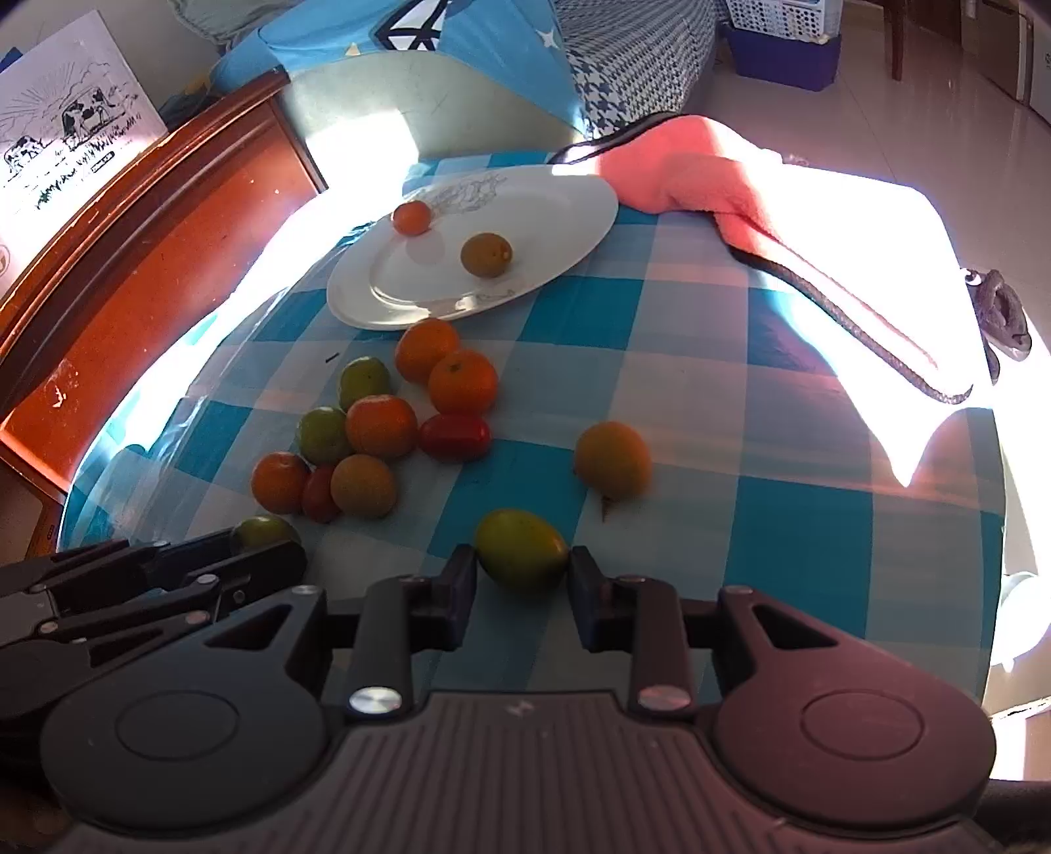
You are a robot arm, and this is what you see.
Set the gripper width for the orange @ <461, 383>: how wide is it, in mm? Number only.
31
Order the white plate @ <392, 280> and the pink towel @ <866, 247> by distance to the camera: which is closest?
pink towel
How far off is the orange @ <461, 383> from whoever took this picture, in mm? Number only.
210
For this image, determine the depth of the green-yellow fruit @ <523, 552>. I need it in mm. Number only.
138
